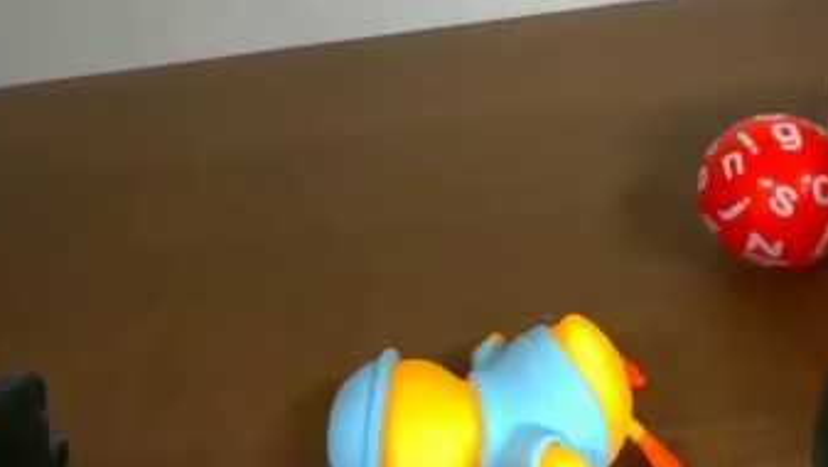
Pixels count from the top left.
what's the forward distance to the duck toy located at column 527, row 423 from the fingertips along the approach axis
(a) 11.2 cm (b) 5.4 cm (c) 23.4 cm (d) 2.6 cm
a
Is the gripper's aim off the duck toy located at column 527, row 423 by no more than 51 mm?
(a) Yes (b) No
b
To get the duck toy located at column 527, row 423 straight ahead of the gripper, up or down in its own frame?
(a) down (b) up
a
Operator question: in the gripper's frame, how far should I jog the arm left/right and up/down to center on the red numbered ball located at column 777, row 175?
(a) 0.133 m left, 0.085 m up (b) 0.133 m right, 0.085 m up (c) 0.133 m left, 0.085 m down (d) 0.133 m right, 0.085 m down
d
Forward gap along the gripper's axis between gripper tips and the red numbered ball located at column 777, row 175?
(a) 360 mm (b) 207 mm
b
